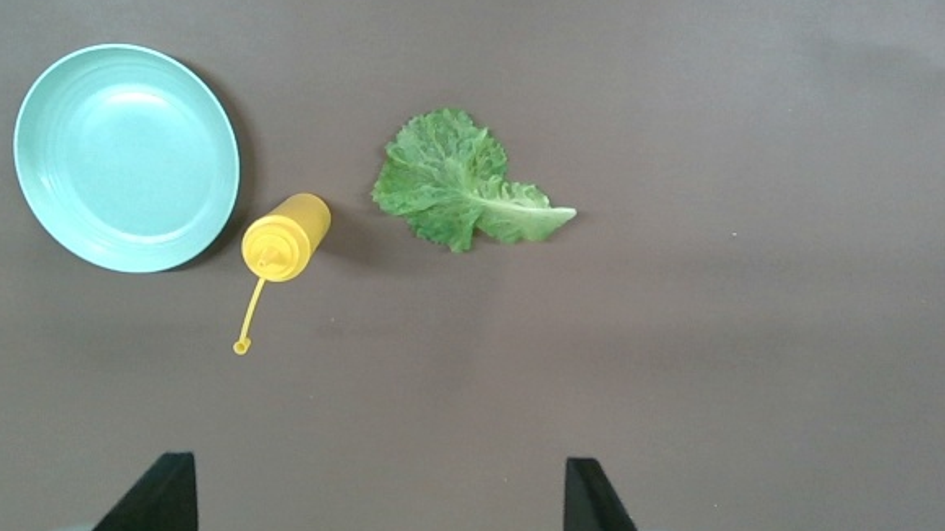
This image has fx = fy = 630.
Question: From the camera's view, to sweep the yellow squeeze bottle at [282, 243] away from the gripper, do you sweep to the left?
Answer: Yes

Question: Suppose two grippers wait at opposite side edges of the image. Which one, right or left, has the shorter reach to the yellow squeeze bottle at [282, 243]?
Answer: Left

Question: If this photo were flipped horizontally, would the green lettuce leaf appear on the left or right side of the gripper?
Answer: Left

